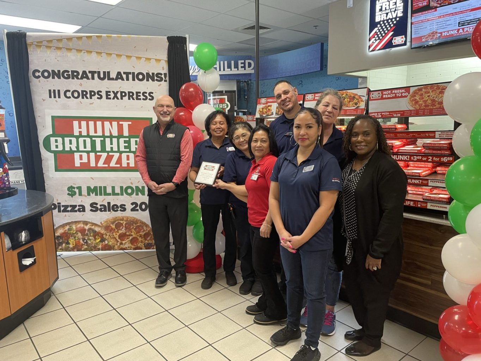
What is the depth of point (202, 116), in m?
3.615
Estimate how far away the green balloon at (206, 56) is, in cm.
374.4
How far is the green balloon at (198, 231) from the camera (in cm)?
370.5
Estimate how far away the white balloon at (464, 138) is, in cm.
190.1
